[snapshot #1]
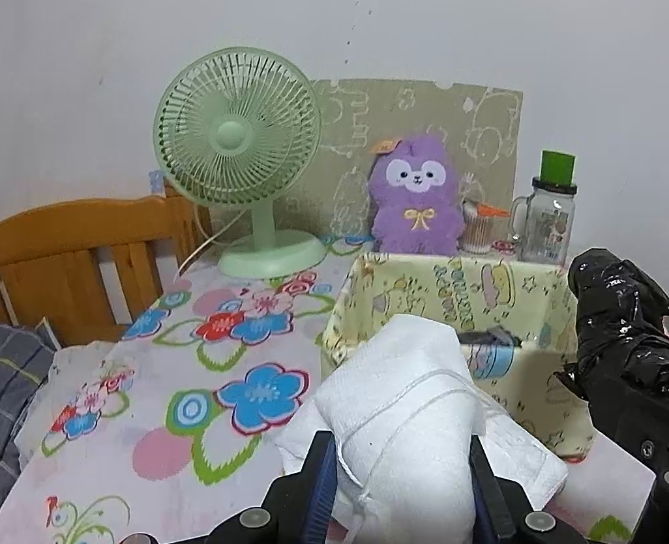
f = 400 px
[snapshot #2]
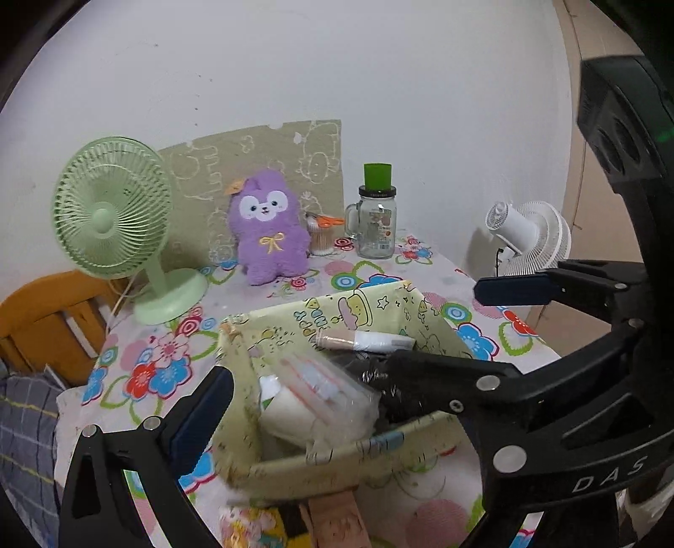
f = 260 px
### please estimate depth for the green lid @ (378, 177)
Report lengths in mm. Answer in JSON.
{"estimate_mm": 435}

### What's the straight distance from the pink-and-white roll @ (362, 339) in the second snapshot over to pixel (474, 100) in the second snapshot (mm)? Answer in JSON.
{"estimate_mm": 750}

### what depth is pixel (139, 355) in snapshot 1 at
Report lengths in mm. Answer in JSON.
{"estimate_mm": 415}

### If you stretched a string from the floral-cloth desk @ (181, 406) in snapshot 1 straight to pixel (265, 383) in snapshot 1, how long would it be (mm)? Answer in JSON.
{"estimate_mm": 83}

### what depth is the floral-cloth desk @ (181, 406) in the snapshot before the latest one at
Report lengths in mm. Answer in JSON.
{"estimate_mm": 333}

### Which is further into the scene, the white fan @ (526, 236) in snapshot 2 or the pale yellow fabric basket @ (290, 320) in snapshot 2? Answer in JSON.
{"estimate": "white fan"}

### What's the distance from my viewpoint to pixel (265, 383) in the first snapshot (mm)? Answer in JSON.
{"estimate_mm": 359}

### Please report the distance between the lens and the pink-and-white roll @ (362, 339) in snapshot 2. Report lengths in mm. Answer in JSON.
{"estimate_mm": 245}

